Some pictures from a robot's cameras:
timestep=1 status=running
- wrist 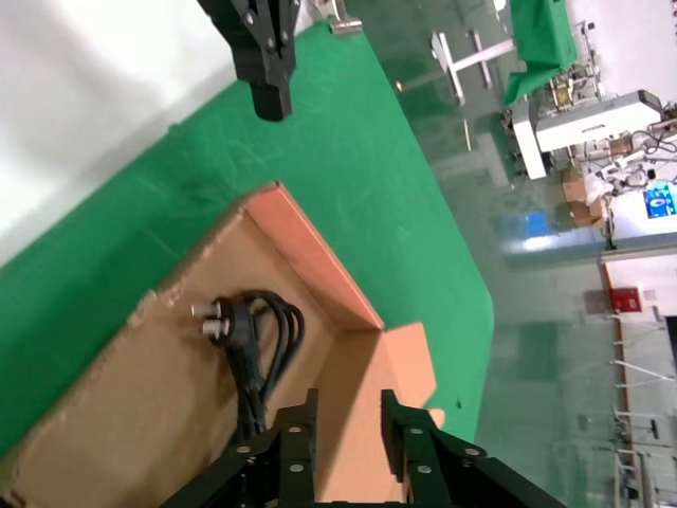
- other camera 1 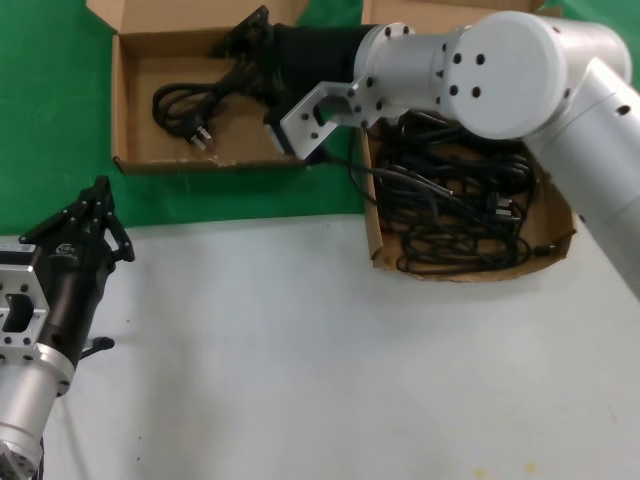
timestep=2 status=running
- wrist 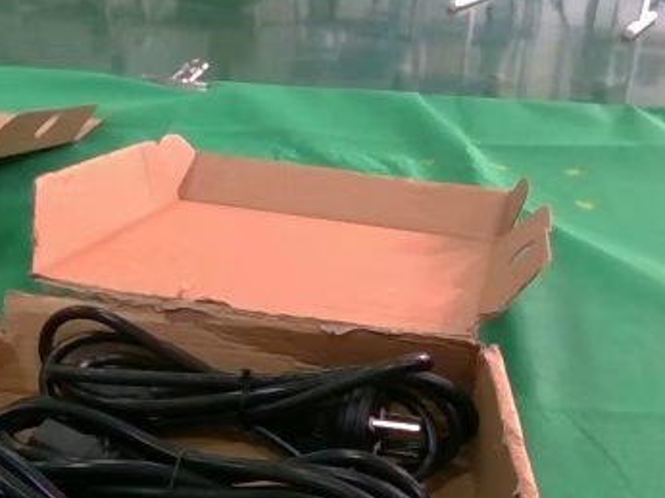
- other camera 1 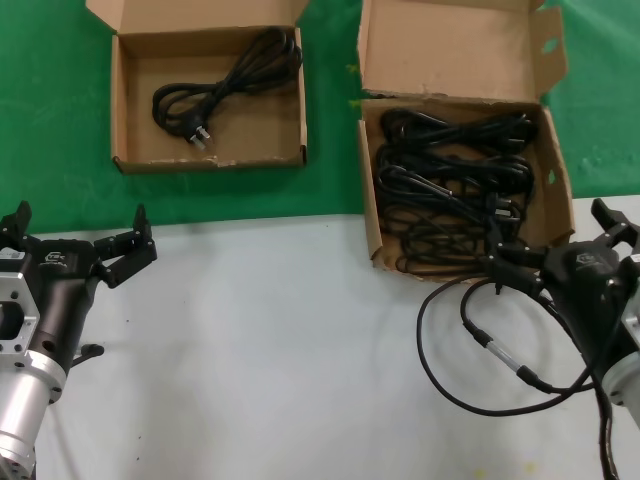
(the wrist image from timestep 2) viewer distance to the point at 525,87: 2.691 m
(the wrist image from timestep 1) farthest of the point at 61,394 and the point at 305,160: the point at 305,160
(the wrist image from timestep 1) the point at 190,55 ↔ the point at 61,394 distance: 0.282 m
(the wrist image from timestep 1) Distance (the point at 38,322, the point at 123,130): 0.146 m
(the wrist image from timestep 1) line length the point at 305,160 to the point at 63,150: 0.219 m
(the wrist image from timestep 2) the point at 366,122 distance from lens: 0.663 m
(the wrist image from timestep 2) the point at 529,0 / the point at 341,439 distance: 3.607 m
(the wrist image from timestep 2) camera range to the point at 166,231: 0.484 m
